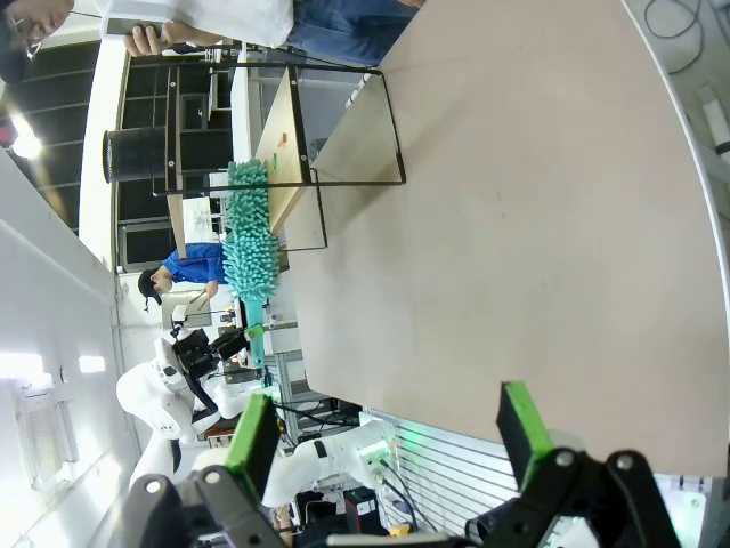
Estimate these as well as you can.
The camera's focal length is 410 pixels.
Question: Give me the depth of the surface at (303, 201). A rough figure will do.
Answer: 111 centimetres

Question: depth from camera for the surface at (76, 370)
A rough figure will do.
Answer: 322 centimetres

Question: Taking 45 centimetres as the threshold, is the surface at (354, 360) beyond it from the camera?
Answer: yes

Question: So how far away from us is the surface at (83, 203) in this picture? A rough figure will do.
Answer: 432 centimetres

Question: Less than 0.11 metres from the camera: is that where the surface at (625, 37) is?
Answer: no

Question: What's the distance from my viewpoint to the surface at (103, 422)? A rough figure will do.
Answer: 362 centimetres

